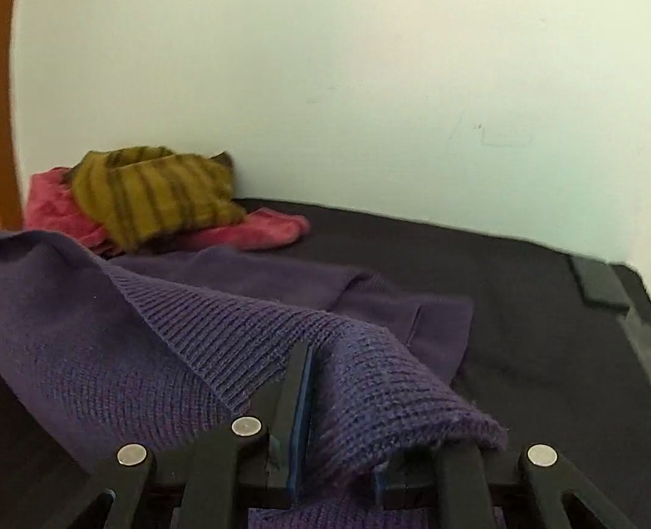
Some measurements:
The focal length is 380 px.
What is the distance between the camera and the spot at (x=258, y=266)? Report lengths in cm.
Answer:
Around 43.3 centimeters.
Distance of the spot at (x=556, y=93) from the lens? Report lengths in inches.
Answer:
19.6 inches from the camera.
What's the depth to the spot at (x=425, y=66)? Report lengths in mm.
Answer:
It's roughly 554 millimeters from the lens.
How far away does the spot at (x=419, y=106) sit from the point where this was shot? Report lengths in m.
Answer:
It's roughly 0.587 meters from the lens.
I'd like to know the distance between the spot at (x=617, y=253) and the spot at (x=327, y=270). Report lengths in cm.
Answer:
Roughly 56.7 centimeters.
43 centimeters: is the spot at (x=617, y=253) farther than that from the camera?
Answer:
Yes.
